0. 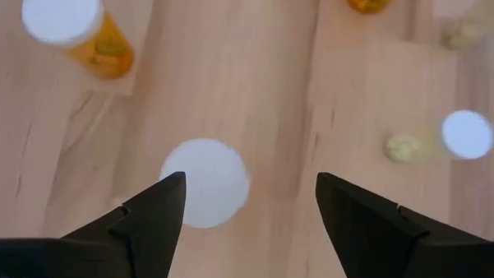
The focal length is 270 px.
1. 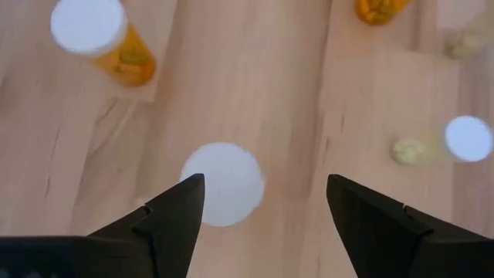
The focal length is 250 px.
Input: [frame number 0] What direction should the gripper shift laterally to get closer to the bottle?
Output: left
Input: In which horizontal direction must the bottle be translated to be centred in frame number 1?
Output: right
